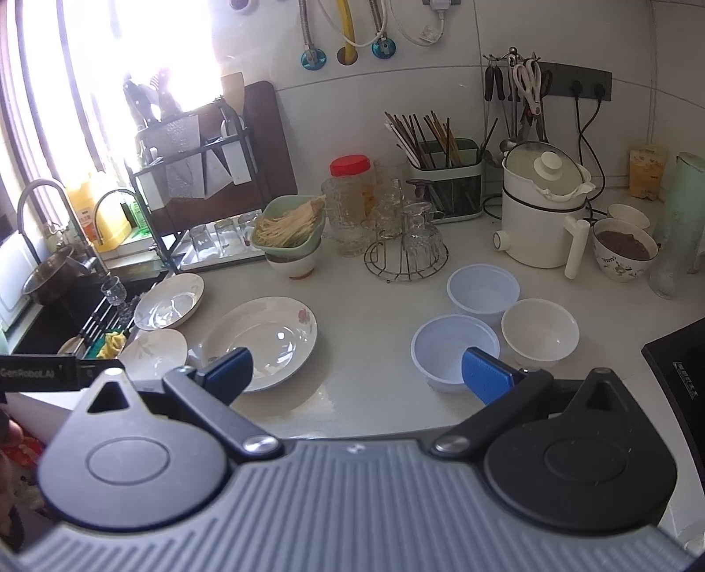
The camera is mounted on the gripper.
Tell me the distance from the viewpoint to the surface at [591, 146]. I need it in cm. Answer in JSON.
Answer: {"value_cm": 70.6}
What's the distance to the chopstick holder at [445, 181] from the camera position in cm? Answer in JSON.
Answer: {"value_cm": 68.5}
Say how far the leaf-patterned plate at [152, 354] is from the rose-patterned plate at [260, 341]. I need it in cm. Answer in JSON.
Answer: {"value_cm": 24.1}
